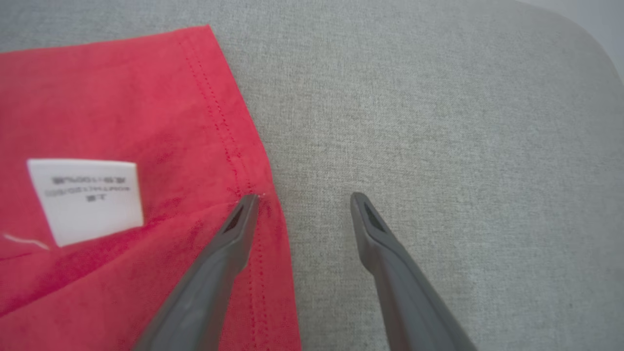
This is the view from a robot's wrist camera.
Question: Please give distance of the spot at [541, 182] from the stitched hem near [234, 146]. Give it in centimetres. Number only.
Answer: 18.0

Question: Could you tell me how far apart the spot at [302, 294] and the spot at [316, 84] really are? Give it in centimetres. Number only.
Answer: 10.8

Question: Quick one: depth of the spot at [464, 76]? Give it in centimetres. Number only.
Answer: 15.2

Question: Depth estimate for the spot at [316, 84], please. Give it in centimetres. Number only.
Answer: 13.1

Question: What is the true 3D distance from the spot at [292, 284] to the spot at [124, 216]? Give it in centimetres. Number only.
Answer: 7.0

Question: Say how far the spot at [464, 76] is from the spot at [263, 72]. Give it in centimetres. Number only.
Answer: 12.8

